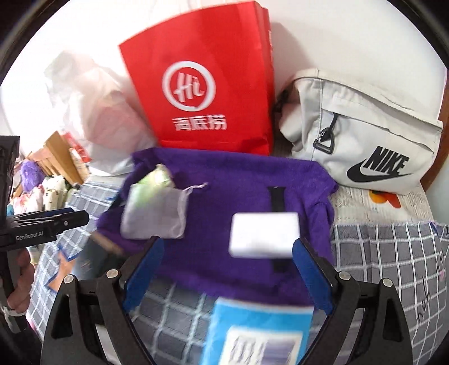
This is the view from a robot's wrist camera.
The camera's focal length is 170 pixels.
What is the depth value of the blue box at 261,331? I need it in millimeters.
106 millimeters
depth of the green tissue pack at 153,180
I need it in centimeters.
27.4 centimeters
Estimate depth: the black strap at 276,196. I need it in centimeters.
25.8 centimeters
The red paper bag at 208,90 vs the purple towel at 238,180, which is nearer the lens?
the red paper bag
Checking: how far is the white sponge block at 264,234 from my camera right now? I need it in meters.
0.190 meters
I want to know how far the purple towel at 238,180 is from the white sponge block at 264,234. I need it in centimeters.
12.1 centimeters
